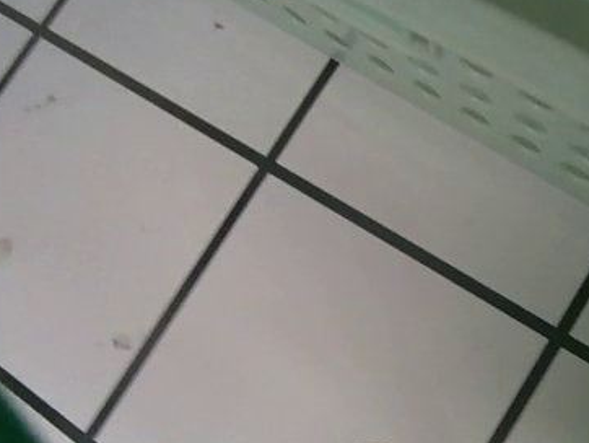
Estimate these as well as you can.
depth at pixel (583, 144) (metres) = 0.135
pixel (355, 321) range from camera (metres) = 0.184
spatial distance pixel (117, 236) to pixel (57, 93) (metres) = 0.057
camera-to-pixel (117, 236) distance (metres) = 0.208
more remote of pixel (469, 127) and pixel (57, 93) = pixel (57, 93)
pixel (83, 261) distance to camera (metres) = 0.208
